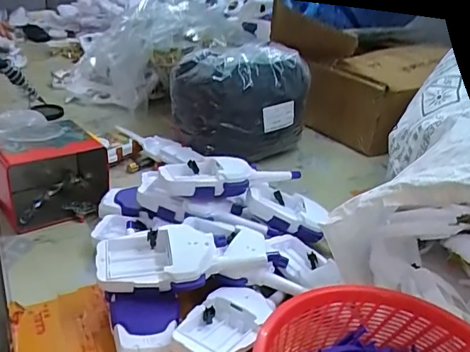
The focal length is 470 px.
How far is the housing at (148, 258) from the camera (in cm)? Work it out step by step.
Endpoints: (96, 274), (215, 247)
Physical size ≈ 11.5 cm
Apparent size = √((215 - 96)² + (274 - 247)²) = 122 px
Distance from the camera = focal length · physical size / apparent size = 470 · 11.5 / 122 = 44.3 cm
